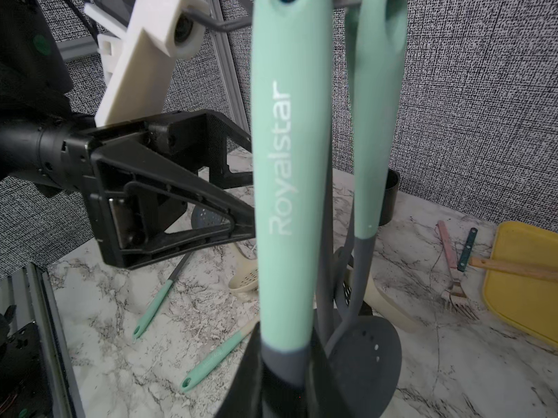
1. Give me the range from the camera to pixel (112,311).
489 millimetres
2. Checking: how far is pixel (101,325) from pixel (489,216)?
835 millimetres
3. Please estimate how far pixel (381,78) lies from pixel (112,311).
605 millimetres
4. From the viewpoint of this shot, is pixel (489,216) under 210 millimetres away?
no
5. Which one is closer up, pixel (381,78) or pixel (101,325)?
pixel (381,78)
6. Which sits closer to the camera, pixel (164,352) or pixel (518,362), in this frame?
pixel (518,362)
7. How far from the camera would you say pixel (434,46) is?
426 millimetres
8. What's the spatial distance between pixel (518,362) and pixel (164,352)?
537 millimetres
